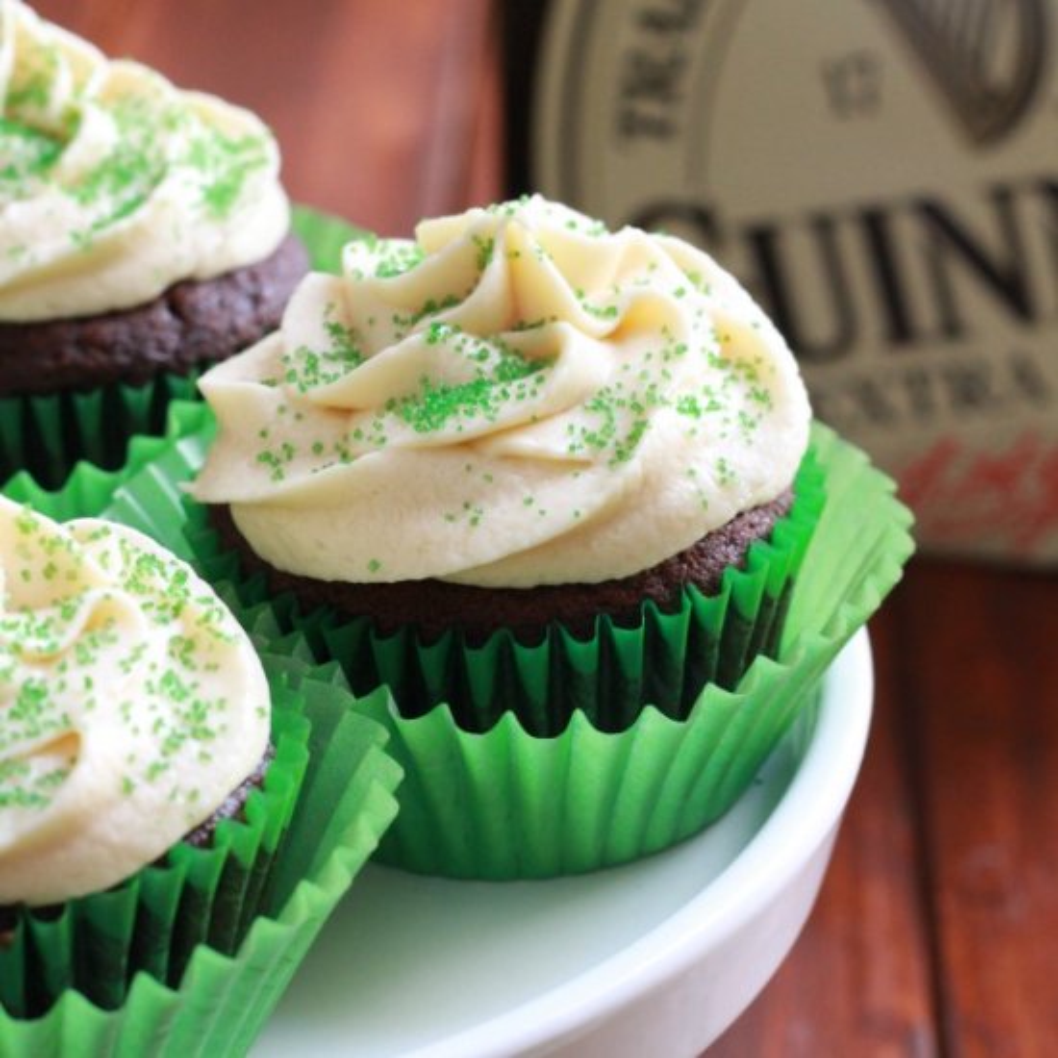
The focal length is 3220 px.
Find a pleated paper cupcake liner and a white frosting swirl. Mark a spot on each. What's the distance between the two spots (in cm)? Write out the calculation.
Pleated paper cupcake liner: pixel (589, 764), depth ≈ 34.8 cm
White frosting swirl: pixel (504, 406), depth ≈ 34.8 cm
Difference across the image ≈ 4.0 cm
Depth difference = 34.8 - 34.8 = 0.0 cm
Straight-line distance = sqrt(difference across the image^2 + depth difference^2) = sqrt(4.0^2 + 0.0^2) = 4.0 cm
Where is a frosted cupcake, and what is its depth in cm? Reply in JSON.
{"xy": [535, 528], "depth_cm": 34.1}
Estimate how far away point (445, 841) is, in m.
0.353
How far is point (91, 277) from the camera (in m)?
0.399
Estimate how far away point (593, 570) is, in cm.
34.7
